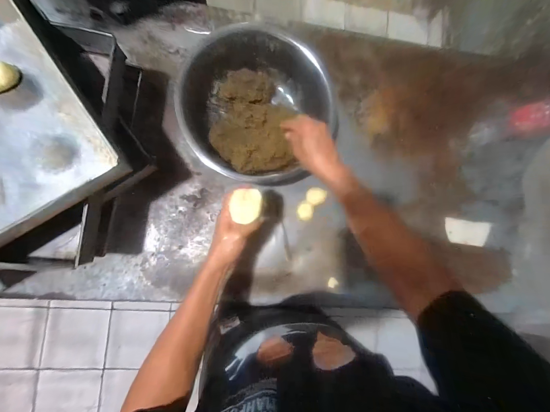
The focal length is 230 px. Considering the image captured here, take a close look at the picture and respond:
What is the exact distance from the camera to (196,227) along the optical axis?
61.8 cm

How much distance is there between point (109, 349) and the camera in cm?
124.9

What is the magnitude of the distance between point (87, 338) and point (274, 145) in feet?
4.902

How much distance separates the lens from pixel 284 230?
65.8 cm

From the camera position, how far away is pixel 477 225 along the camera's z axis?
0.693 metres

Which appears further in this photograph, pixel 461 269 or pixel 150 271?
pixel 461 269

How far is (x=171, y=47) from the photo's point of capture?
65.0 centimetres

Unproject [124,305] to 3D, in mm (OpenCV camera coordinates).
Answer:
(-826, 548, 1280)

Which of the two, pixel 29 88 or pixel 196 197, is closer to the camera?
pixel 29 88

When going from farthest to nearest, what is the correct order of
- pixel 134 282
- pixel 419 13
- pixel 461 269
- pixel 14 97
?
pixel 419 13 → pixel 461 269 → pixel 134 282 → pixel 14 97

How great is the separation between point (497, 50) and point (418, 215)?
1.193 m

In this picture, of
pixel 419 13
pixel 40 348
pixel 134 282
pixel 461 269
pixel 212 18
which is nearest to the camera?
pixel 134 282

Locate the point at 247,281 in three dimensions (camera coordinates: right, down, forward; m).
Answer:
(-0.081, 0.220, 0.677)

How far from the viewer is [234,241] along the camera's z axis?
1.369 ft

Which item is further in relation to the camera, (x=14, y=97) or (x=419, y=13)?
(x=419, y=13)

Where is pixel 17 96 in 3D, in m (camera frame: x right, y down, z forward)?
(-0.464, -0.198, 0.420)

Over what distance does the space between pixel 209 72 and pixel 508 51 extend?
1.470 meters

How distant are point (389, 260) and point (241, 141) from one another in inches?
15.30

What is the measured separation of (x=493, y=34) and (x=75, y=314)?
266.6 centimetres

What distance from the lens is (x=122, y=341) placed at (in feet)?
4.170

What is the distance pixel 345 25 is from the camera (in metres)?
1.538

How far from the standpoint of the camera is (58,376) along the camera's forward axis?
1276mm

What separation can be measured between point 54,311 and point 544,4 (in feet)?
8.962
